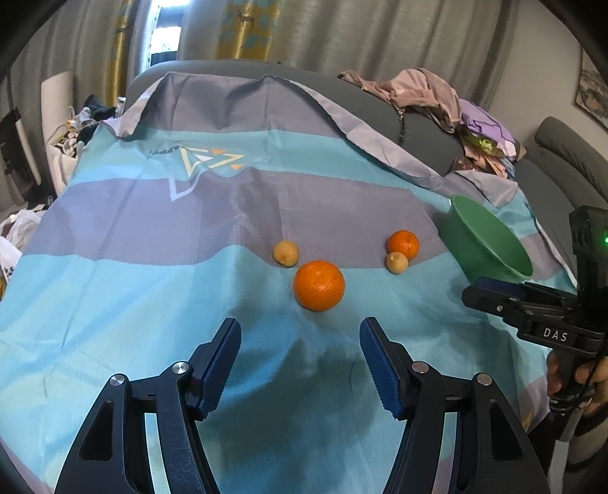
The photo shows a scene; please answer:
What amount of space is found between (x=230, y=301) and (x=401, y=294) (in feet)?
0.62

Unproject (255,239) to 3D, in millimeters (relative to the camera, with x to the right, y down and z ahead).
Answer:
(-46, -20, 228)

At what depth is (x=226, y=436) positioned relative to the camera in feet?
0.36

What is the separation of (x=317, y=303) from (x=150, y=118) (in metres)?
0.55

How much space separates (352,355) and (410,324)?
0.10 metres

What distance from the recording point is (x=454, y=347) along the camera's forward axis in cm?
18.1

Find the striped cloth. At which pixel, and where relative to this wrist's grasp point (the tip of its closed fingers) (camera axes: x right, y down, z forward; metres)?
(114, 236), offset (-0.216, -0.062, 0.074)

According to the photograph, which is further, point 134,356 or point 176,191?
point 176,191

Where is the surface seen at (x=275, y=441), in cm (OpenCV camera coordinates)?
(-1.8, 11.9, 11.9)

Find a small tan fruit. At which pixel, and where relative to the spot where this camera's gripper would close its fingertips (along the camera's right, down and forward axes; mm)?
(286, 253), offset (-16, -41, 100)

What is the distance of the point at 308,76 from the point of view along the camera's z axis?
0.46 metres

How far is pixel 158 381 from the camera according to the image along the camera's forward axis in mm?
62

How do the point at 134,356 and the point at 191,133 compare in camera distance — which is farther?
the point at 191,133

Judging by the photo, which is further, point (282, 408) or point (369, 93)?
point (369, 93)

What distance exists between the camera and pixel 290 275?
0.23 metres

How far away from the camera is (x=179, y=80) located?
0.36 m

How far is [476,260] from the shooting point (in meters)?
0.27

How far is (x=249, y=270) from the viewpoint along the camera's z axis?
200mm

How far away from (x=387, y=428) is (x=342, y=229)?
24.1cm
